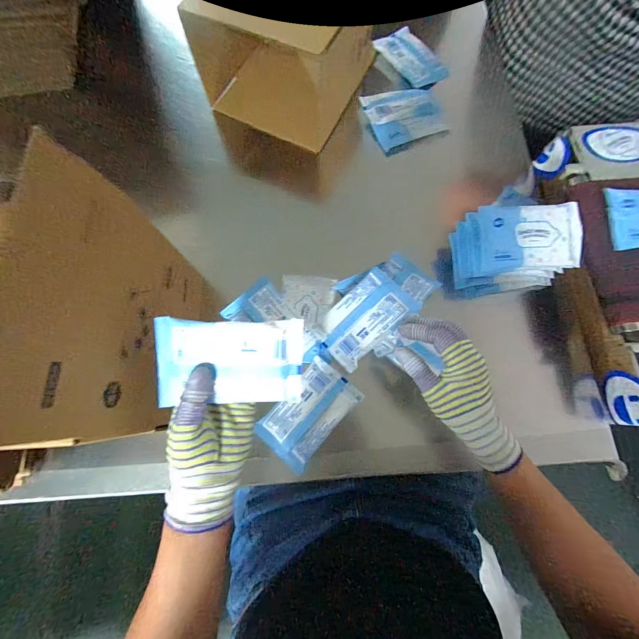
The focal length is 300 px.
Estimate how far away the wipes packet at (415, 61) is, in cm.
58.6
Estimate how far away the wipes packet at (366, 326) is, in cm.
41.2
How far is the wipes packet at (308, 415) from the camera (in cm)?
40.1
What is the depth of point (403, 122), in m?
0.53
